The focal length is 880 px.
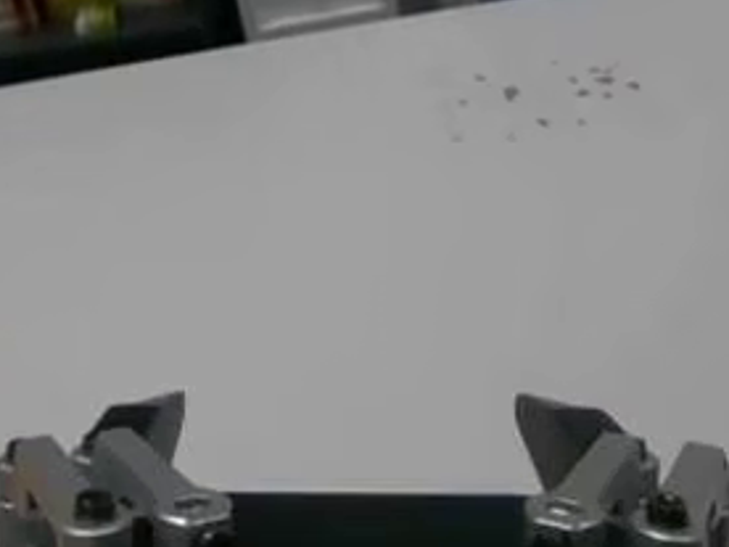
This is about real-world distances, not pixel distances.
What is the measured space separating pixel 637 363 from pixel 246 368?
0.502 feet

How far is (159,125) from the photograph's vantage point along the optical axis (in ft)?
1.84

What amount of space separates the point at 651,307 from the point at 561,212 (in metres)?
0.08

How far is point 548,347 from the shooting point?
349 mm

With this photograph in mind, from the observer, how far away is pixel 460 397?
1.094 feet

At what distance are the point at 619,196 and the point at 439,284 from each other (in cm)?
10.3

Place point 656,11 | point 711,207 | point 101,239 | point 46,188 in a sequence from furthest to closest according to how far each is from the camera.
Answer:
point 656,11, point 46,188, point 101,239, point 711,207

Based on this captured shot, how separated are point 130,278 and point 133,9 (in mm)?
1520

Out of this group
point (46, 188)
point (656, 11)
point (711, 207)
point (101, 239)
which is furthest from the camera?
point (656, 11)

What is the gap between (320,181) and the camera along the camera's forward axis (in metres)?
0.47

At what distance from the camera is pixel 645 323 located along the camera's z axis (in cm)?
35.1

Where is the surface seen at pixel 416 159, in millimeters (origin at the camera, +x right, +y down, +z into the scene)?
(27, -62, 478)

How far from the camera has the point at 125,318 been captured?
1.316 feet

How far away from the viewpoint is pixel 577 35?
22.47 inches

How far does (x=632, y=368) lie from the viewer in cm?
33.4

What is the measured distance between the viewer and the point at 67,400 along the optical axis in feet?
1.19

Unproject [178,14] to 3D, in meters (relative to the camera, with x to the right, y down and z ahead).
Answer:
(-0.381, -0.528, 1.734)

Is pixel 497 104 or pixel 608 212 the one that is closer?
pixel 608 212

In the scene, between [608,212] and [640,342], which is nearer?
[640,342]

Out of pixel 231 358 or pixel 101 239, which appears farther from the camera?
pixel 101 239

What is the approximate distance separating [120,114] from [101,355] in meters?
0.25

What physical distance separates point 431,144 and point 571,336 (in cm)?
17.4

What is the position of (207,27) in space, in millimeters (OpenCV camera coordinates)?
(-313, -488, 1694)
